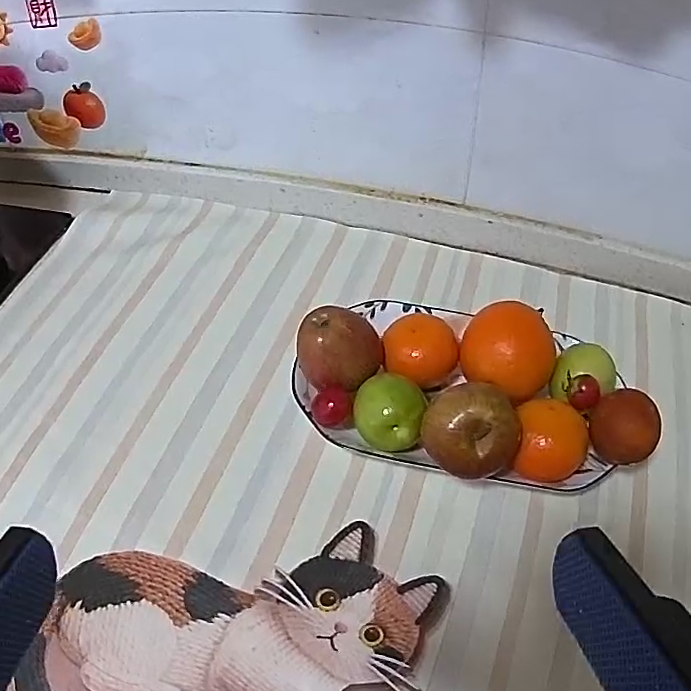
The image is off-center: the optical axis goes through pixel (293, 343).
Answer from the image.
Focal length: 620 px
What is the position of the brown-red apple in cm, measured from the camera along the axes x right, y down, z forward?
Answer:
(10.9, 5.0, 38.2)
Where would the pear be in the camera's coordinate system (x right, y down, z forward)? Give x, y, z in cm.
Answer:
(2.9, -0.4, 44.5)
